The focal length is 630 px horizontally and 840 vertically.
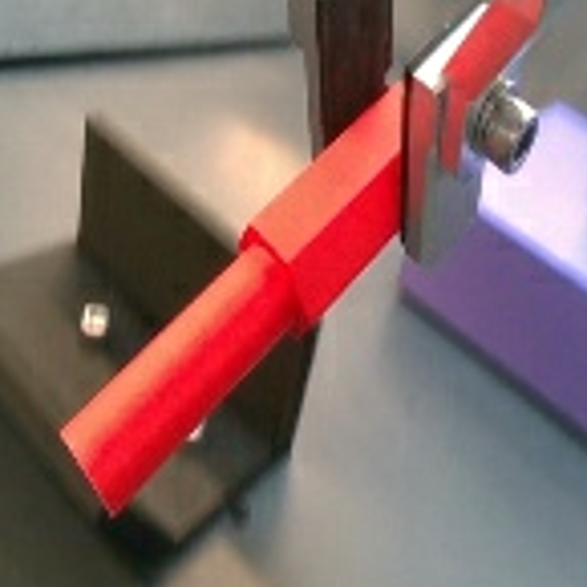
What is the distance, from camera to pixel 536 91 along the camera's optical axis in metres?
0.557

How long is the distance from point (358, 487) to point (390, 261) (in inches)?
5.70

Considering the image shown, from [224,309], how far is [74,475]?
2.23 inches

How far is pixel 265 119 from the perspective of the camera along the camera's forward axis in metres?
0.445

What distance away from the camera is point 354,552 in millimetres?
210

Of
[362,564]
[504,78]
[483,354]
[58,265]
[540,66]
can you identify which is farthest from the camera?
[540,66]

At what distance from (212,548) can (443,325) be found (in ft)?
0.546

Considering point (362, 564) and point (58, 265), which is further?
point (58, 265)

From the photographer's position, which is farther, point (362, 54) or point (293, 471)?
point (293, 471)

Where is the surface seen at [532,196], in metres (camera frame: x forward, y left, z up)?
(0.320, -0.125, 0.038)

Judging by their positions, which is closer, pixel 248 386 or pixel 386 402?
pixel 248 386

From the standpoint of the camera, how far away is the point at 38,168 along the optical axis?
32.4 centimetres

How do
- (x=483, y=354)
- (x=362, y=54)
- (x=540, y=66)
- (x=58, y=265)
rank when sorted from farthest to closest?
(x=540, y=66), (x=483, y=354), (x=58, y=265), (x=362, y=54)

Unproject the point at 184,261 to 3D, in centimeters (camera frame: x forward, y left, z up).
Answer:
(23.7, 3.9, 0.9)

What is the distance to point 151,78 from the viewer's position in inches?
17.23

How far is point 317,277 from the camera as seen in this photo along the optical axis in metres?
0.135

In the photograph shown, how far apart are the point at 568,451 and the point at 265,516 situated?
150mm

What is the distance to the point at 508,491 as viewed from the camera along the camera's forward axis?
0.815 feet

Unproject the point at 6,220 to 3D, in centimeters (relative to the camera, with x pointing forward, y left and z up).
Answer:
(28.8, 12.4, 2.4)

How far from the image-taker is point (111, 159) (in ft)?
0.831

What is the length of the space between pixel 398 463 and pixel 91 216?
0.146m

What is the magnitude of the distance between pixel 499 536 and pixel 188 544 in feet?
0.378

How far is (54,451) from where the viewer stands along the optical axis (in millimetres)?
163
